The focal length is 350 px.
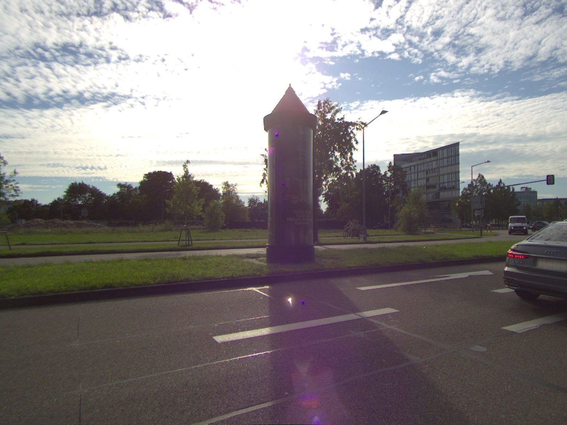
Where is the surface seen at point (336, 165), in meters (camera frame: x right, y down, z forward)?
(4.36, -3.77, 28.82)

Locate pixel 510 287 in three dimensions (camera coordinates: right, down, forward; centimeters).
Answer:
(371, 118, 565)

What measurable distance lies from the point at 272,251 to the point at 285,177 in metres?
2.17

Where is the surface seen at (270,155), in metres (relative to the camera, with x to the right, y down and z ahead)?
(-0.37, -1.67, 10.60)

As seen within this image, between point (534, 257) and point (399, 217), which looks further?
point (399, 217)

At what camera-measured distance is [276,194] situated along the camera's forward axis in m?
10.4

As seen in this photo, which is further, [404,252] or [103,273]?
[404,252]

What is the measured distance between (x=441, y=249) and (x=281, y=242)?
7221 millimetres

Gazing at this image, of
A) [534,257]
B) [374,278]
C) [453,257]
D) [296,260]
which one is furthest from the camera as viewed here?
[453,257]

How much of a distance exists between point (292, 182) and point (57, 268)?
20.8 ft

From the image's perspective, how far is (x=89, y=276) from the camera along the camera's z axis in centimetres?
680

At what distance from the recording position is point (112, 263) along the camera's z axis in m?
9.33

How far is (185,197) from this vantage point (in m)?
22.3

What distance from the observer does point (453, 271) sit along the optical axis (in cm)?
940

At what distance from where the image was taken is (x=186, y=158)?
883 inches

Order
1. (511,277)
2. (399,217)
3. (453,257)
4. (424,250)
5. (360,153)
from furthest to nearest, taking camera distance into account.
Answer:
1. (399,217)
2. (360,153)
3. (424,250)
4. (453,257)
5. (511,277)

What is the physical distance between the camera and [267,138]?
420 inches

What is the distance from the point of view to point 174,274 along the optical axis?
7.28 meters

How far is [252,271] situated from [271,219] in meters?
2.88

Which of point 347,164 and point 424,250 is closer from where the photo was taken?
point 424,250

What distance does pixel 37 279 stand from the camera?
6.67m

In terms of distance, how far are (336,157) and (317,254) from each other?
15927 millimetres

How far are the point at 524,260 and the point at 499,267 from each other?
15.0 inches
